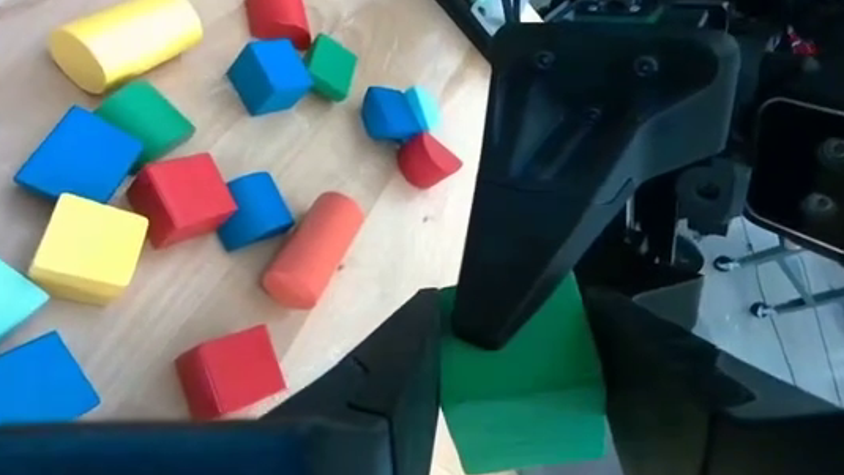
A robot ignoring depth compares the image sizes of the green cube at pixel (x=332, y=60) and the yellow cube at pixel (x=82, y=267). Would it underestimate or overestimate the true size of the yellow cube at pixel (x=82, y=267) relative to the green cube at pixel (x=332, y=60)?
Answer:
Overestimate.
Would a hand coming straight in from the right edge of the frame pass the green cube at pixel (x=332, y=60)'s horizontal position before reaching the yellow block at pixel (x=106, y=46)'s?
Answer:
Yes.
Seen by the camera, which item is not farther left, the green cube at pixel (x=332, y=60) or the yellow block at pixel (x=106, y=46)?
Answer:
The green cube.
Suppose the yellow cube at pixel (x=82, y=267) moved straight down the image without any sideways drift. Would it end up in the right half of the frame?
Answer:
No.
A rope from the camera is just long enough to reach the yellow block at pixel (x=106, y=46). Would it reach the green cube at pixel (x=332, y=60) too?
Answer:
No.
